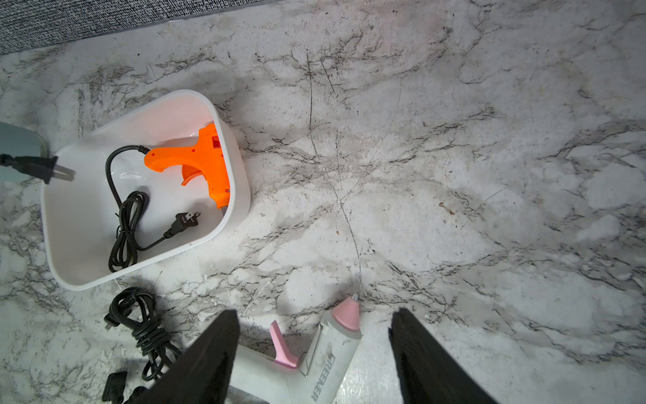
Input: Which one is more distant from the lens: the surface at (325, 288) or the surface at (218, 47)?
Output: the surface at (218, 47)
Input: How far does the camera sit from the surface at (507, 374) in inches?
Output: 8.8 inches
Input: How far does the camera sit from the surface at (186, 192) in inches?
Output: 12.1 inches
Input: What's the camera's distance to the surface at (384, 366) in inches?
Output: 9.6 inches
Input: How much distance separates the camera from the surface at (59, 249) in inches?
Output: 10.3 inches
